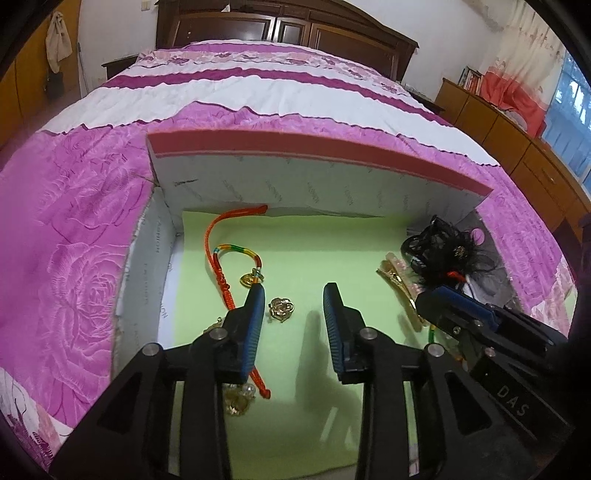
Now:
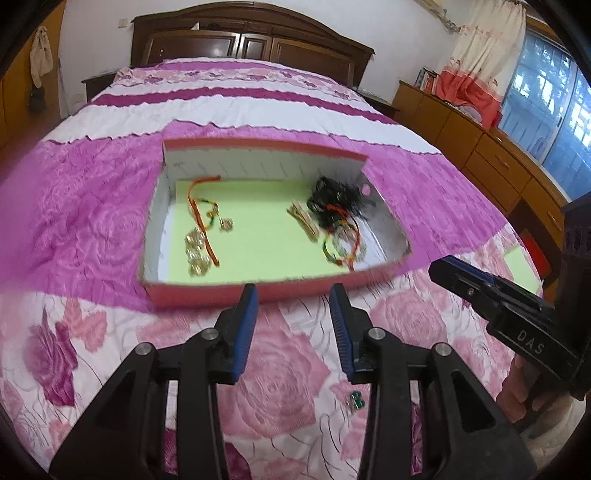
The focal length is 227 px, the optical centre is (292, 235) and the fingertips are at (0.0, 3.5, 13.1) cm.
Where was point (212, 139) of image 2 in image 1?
[245, 135]
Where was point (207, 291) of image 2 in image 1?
out of view
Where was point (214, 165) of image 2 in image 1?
[256, 184]
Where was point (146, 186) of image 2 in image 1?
[137, 212]
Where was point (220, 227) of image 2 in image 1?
[268, 311]
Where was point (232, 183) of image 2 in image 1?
[288, 218]
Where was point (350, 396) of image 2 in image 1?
out of view
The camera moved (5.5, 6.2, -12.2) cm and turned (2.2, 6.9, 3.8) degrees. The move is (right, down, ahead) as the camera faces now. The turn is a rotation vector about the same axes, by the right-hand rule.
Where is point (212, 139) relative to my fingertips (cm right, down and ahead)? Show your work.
Match in image 1: (245, 135)
Lens distortion: too large to triangulate
Depth: about 22.5 cm
Right of the camera: about -8.8 cm
Down from the camera: about -10.6 cm
Offset = (right, down, depth) - fingertips = (-8.8, -10.6, 22.5) - (0.0, 3.5, 13.1) = (-8.8, -14.1, 9.4) cm
Between the fingers? no
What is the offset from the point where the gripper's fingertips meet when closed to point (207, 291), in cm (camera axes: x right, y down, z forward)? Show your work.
Match in image 1: out of view, so can't triangulate
Depth: about 16.2 cm
Right of the camera: about -6.5 cm
Down from the camera: about 4.3 cm
Offset = (right, down, depth) - fingertips = (-6.5, 4.3, 16.2) - (0.0, 3.5, 13.1) = (-6.5, 0.8, 3.1) cm
Between the fingers? no
